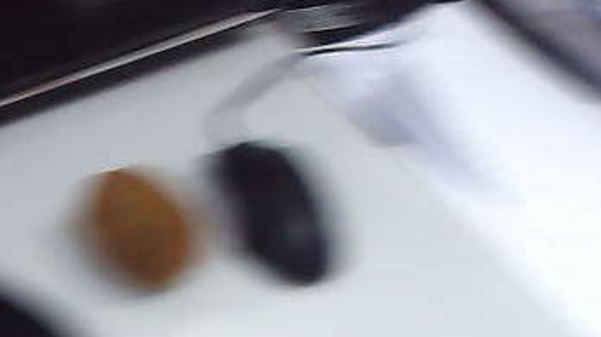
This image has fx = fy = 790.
estimated width of the kiwi (millimetres):
67
